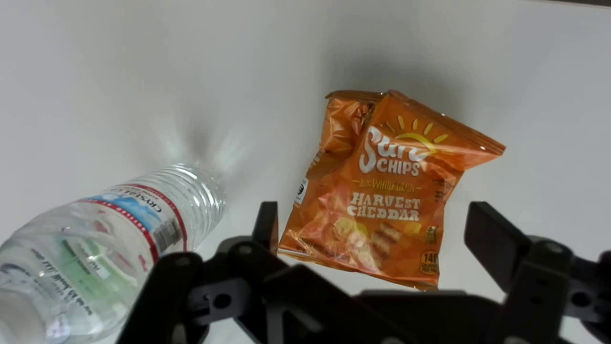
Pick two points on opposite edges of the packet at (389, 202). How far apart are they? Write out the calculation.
Physical span ~ 13.4 cm
Endpoints: (367, 273), (421, 104)
Span in pixels = sqrt((421 - 367)**2 + (273 - 104)**2) = 177 px
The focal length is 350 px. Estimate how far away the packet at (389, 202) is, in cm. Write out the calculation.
Depth = focal length * physical span / span in pixels = 350 * 13.4 / 177 = 26.5 cm
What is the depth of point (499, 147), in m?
0.242
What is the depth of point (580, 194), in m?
0.288
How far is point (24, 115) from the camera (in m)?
0.298
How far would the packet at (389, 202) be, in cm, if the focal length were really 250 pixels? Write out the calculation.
Depth = focal length * physical span / span in pixels = 250 * 13.4 / 177 = 18.9 cm
